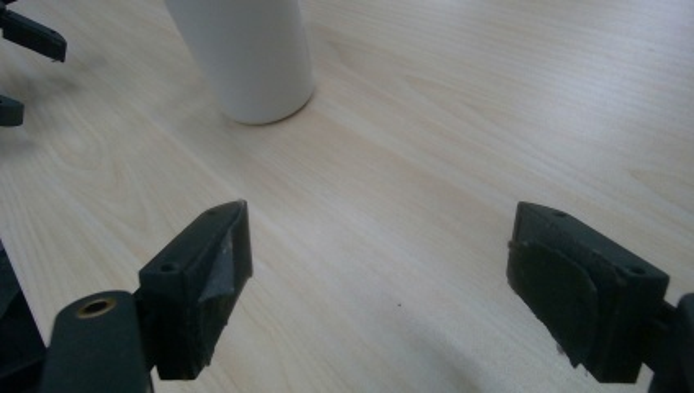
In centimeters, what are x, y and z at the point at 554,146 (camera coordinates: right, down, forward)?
(11.7, -2.8, 19.9)

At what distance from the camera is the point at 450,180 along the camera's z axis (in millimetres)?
193

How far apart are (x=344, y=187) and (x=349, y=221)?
0.077 ft

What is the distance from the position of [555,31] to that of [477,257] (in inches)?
8.23

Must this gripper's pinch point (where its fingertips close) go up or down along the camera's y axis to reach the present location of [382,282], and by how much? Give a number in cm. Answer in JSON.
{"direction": "down", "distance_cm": 3.3}

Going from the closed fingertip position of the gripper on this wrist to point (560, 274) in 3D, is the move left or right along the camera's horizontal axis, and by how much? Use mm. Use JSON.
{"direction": "right", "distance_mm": 39}

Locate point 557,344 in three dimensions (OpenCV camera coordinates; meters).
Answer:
(0.082, 0.058, 0.138)

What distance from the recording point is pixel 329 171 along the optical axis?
0.21 m

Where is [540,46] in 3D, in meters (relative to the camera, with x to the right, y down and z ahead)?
(0.142, -0.109, 0.258)

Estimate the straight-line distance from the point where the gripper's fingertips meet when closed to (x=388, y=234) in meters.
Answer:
0.07

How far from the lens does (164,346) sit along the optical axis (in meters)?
0.07

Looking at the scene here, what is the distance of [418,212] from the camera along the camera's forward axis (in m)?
0.18

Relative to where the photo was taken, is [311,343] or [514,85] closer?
[311,343]

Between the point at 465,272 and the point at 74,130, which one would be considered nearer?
the point at 465,272

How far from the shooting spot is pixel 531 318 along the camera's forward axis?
0.14 metres

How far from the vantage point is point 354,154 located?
0.21m

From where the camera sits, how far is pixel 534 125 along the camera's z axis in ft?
0.69

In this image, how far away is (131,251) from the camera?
19.1 cm

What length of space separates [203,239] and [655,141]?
0.23m

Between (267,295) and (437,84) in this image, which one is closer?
(267,295)

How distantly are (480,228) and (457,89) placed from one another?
0.363 feet

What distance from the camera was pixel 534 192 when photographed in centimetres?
18.2

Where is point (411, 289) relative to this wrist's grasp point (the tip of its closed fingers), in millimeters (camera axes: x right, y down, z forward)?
(20, 35, 47)

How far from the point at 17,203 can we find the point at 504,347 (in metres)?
0.29

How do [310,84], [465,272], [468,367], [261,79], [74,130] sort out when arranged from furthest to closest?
1. [74,130]
2. [310,84]
3. [261,79]
4. [465,272]
5. [468,367]

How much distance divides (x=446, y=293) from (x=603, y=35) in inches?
9.36

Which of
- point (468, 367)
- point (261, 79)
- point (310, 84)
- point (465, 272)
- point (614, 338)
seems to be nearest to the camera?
point (614, 338)
